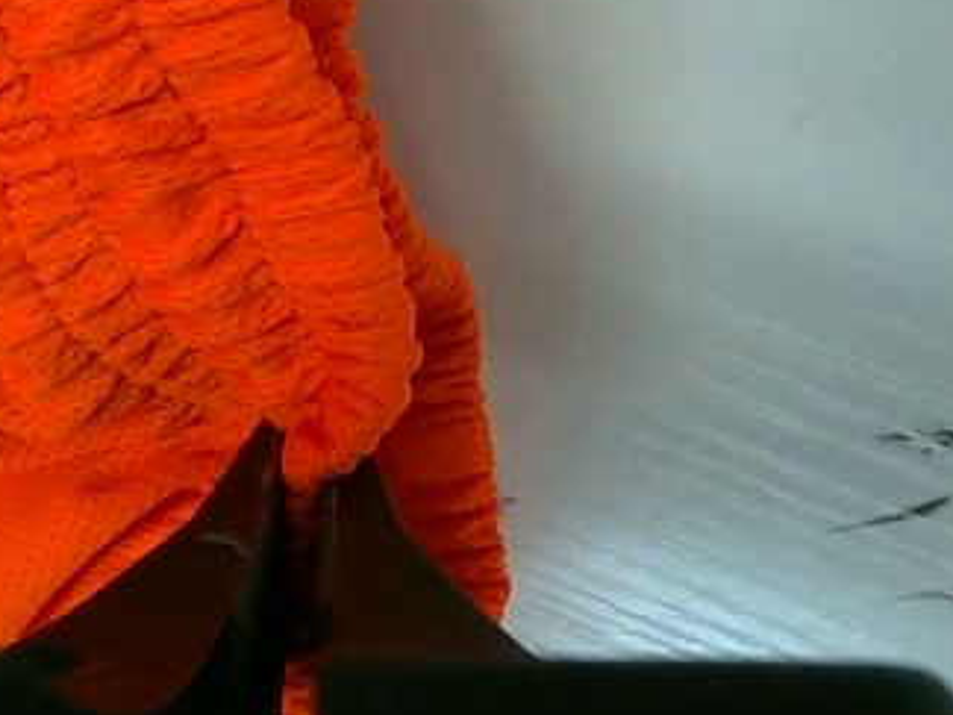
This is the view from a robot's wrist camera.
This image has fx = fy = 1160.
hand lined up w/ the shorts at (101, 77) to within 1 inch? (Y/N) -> N
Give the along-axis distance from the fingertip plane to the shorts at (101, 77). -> About 0.020 metres
